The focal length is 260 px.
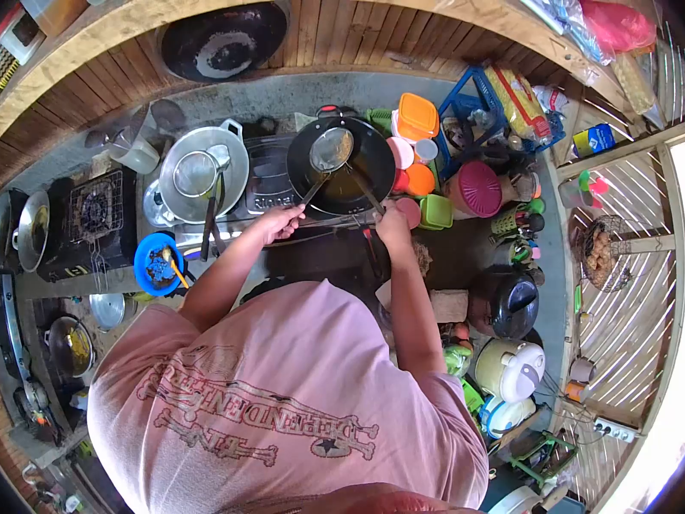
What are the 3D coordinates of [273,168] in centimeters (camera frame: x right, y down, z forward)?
(-26.2, -33.6, 94.4)

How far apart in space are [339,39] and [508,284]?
962 mm

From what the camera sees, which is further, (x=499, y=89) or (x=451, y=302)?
(x=451, y=302)

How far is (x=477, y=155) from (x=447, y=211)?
0.335 m

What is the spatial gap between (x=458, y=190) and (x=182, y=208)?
933 mm

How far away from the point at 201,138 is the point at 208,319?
56.5cm

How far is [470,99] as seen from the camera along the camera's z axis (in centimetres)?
83.5

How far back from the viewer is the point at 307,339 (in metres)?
0.314

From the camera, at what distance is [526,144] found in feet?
2.708

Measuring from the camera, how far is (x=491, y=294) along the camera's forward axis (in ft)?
2.719

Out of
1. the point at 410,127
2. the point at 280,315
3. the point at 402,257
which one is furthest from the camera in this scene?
the point at 410,127

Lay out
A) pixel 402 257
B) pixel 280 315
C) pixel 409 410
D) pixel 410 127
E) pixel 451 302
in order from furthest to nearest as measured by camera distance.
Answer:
pixel 451 302, pixel 410 127, pixel 402 257, pixel 280 315, pixel 409 410

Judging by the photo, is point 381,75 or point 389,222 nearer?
point 389,222

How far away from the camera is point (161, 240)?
80.0 cm

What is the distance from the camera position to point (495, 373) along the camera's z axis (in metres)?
0.860

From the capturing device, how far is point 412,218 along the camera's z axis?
91.1 cm

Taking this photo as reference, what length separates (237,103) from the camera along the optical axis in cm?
75.0

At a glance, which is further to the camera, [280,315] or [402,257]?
[402,257]

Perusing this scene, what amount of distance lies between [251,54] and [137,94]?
47.0 centimetres

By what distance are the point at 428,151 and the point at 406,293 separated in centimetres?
60.9

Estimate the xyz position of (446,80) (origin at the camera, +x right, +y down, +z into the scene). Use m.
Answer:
(0.389, -0.646, 0.753)

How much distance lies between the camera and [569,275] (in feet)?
2.519

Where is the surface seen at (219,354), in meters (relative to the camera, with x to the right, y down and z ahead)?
(-0.126, 0.102, 0.237)
